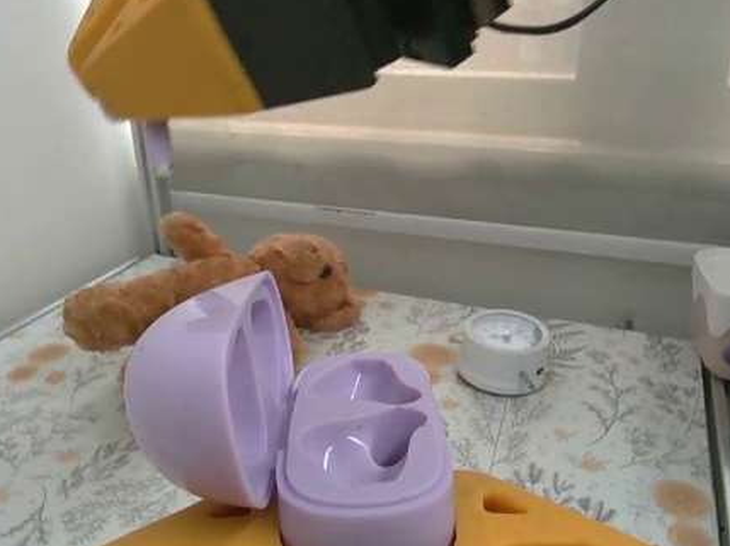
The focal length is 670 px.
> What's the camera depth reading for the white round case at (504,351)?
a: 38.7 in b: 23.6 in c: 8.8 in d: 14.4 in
b
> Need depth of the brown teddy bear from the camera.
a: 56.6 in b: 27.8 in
b
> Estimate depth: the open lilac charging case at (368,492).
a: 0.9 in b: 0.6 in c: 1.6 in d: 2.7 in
d
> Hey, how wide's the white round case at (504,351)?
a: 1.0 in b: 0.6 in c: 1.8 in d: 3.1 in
d
